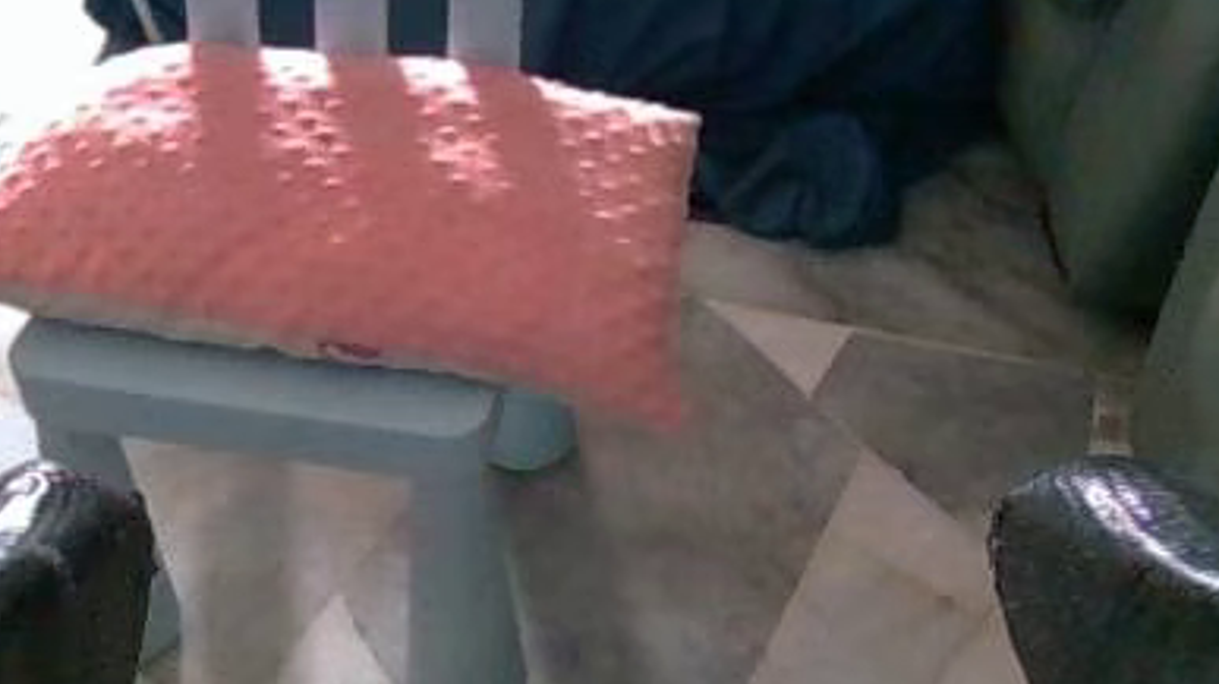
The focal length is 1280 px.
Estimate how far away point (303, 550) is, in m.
0.971
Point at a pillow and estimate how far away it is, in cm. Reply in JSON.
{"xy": [385, 209], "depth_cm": 69.6}
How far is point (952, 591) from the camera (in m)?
0.942
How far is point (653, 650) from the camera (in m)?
0.913
